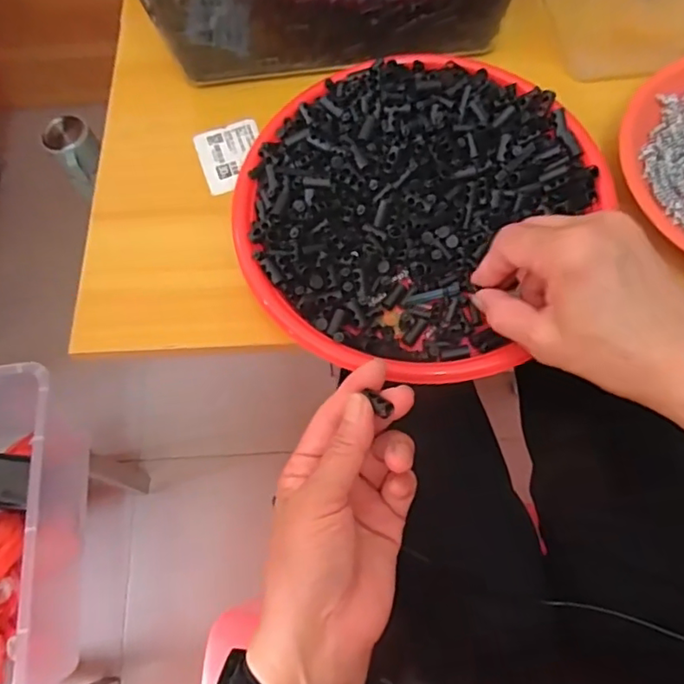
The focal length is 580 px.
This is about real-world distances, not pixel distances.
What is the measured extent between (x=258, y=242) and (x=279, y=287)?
34 millimetres

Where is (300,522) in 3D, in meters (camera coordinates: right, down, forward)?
(-0.020, 0.084, 0.272)

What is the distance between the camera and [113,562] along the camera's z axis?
804mm

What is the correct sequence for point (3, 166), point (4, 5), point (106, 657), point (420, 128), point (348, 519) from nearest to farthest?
point (348, 519)
point (420, 128)
point (106, 657)
point (4, 5)
point (3, 166)

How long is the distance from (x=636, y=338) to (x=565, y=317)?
0.03 m

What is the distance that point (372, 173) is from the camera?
38.1cm

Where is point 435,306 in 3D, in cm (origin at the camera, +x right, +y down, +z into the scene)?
(5.9, -2.2, 36.9)

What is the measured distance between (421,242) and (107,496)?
2.103ft

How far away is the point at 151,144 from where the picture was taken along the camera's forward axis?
1.543 feet

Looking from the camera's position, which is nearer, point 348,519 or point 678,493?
point 348,519

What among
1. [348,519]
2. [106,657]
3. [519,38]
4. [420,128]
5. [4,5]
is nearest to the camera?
[348,519]

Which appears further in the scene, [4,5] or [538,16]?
[4,5]

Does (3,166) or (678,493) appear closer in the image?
(678,493)

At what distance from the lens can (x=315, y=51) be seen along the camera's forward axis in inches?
17.42

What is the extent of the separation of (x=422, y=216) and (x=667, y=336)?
0.17 metres

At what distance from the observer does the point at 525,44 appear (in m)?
0.46

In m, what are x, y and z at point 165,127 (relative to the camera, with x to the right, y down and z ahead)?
(-0.145, -0.176, 0.481)

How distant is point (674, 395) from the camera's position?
259mm

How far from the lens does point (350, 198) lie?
383 millimetres

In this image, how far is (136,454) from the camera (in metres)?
0.87

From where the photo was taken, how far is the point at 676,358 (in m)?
0.26

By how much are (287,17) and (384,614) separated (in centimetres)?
38.8

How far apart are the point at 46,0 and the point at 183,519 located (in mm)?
929
